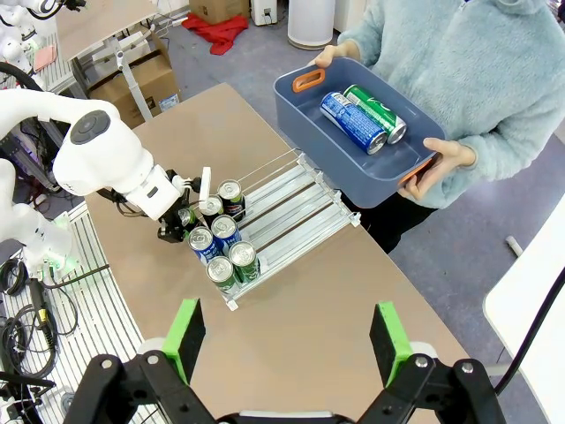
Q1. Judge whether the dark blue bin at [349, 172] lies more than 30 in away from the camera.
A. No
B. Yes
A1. A

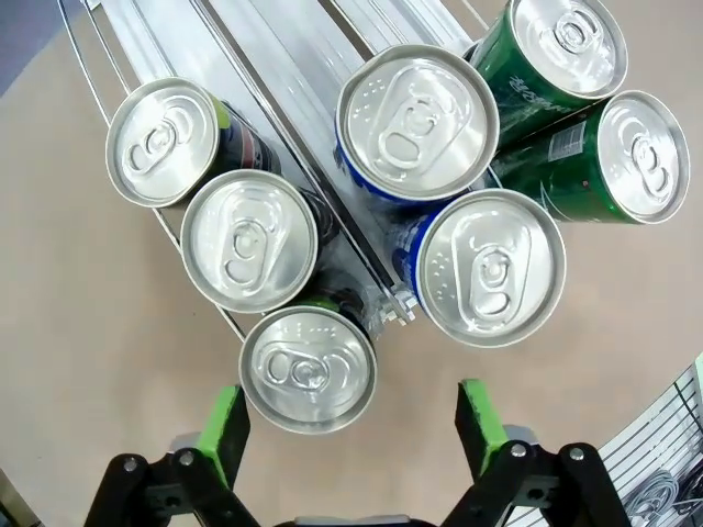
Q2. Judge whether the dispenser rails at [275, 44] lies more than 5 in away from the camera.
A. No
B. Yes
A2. B

